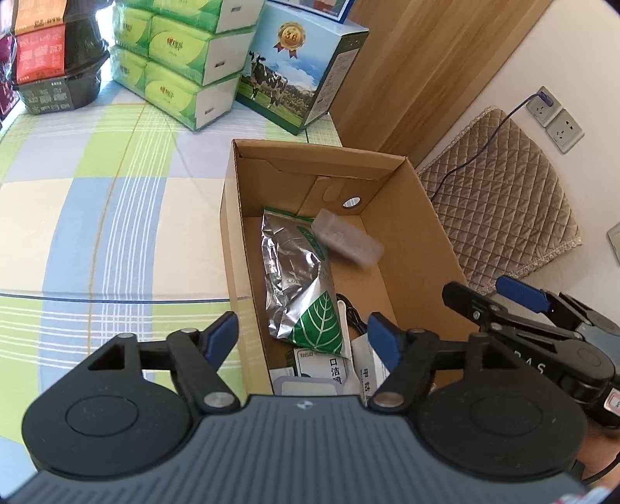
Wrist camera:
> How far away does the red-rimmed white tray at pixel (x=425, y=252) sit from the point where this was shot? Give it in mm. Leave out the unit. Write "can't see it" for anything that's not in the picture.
can't see it
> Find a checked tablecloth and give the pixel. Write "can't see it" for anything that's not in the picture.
(x=97, y=216)
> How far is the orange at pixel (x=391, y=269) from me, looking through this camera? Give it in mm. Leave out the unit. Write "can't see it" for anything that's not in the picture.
can't see it
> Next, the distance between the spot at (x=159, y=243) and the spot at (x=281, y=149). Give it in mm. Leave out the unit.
179
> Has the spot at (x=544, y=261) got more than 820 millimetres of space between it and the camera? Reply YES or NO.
NO
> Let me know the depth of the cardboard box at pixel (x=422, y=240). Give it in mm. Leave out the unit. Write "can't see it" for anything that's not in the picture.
316
